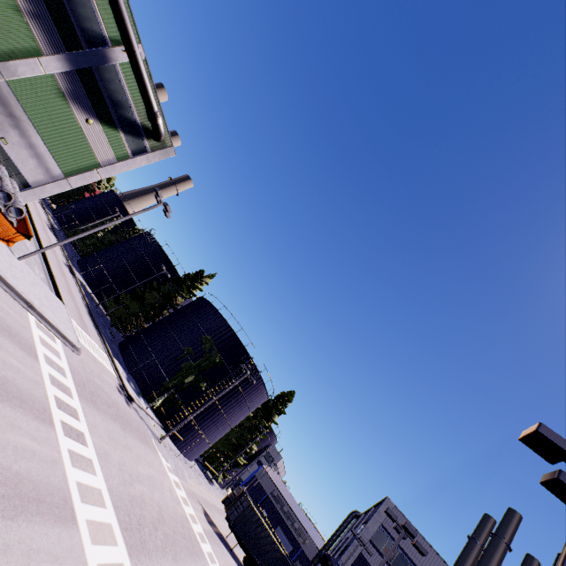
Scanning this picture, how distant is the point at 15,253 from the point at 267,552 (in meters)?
34.3

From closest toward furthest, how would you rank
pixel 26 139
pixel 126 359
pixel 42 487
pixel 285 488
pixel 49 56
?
pixel 42 487 → pixel 49 56 → pixel 26 139 → pixel 126 359 → pixel 285 488

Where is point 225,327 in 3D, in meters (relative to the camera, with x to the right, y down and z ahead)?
(-7.28, 5.70, 36.12)

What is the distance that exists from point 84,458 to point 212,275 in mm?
35622

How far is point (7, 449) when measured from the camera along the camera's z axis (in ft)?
26.5

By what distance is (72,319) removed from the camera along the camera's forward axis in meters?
23.0

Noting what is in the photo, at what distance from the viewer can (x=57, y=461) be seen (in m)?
9.99

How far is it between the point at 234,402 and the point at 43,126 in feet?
108

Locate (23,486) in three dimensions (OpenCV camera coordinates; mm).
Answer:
(-7176, 5636, 7824)

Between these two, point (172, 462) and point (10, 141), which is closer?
point (10, 141)

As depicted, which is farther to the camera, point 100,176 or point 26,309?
point 100,176

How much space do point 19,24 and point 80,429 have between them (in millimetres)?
25847

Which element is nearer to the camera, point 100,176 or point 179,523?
point 179,523

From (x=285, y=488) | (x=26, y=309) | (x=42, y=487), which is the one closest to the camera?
(x=42, y=487)

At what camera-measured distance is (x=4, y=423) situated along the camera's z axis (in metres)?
8.62

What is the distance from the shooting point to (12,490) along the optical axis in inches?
292

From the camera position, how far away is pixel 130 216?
21031 mm

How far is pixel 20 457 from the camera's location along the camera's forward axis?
27.5 feet

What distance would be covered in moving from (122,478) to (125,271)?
3751 cm

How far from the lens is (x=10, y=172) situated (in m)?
22.4

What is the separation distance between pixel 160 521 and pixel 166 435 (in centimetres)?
1143

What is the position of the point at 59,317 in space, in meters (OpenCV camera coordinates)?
(-15.05, 2.35, 19.08)

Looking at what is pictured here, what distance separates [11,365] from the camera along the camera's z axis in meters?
10.8
